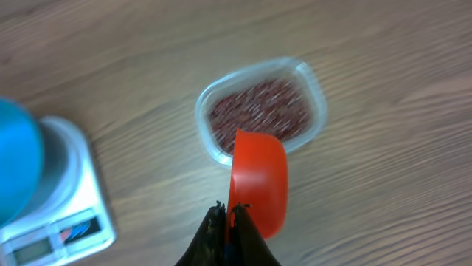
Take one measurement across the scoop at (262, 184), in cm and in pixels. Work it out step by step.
True span ~ 2.8 cm
Opposite edges: (231, 181), (287, 187)
Apparent span = sqrt((287 - 231)**2 + (187 - 181)**2) = 56 px
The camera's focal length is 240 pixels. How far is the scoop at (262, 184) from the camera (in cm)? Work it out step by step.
Distance = focal length * true span / apparent span = 240 * 2.8 / 56 = 12.0 cm
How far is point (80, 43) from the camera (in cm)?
41.2
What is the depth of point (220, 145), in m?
0.33
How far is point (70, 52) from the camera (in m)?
0.41
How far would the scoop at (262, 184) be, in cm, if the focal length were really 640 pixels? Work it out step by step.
Distance = focal length * true span / apparent span = 640 * 2.8 / 56 = 32.0 cm
